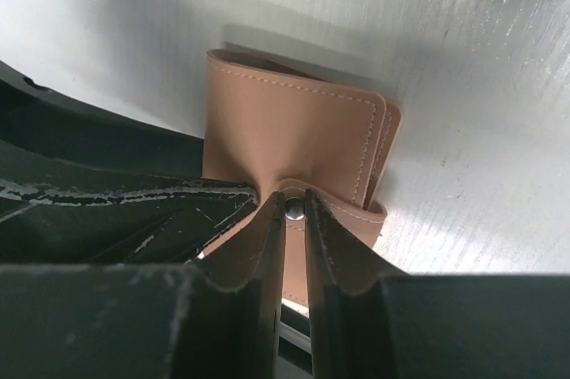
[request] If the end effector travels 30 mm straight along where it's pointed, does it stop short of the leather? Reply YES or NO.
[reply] NO.
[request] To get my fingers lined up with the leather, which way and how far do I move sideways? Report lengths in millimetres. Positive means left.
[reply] +1
